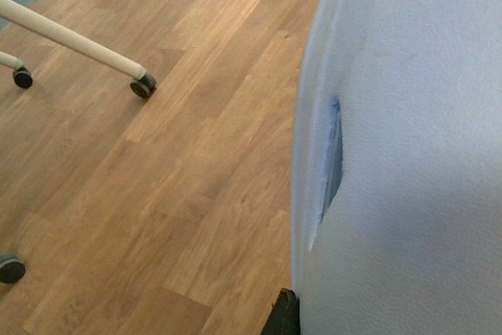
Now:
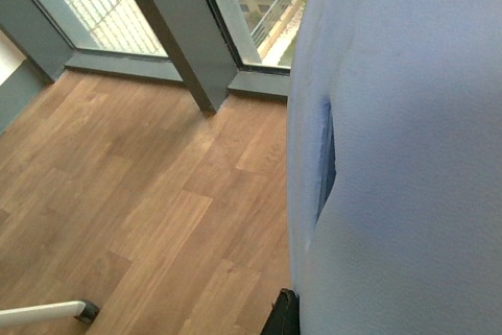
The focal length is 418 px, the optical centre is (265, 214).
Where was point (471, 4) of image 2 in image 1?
moved
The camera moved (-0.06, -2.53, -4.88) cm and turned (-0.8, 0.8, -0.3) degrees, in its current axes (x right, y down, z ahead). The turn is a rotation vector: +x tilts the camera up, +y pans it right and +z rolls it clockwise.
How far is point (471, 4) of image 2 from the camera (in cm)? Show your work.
Same point in image 1: it moved, so can't triangulate
Depth by eye ~ 6.9 cm
